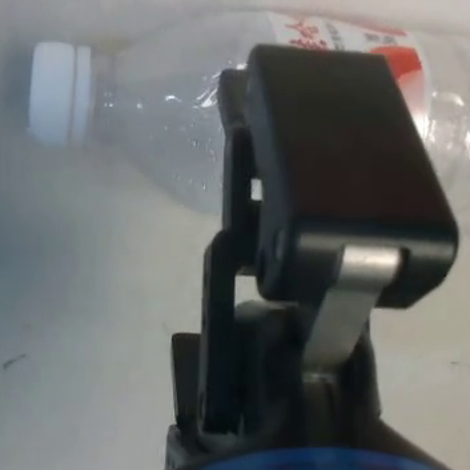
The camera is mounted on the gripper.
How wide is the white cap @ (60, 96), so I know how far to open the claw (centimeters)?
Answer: 1.9 cm
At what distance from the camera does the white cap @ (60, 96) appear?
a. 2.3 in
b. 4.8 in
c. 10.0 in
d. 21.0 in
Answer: c.
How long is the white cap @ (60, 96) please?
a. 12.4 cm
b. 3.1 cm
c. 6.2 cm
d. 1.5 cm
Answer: b.
